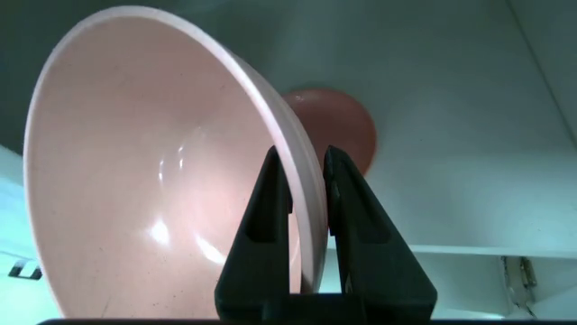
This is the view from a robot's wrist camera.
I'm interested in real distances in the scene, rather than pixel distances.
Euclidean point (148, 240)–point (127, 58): 0.093 metres
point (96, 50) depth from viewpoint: 0.111 metres
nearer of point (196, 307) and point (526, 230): Point (196, 307)
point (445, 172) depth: 0.249 metres
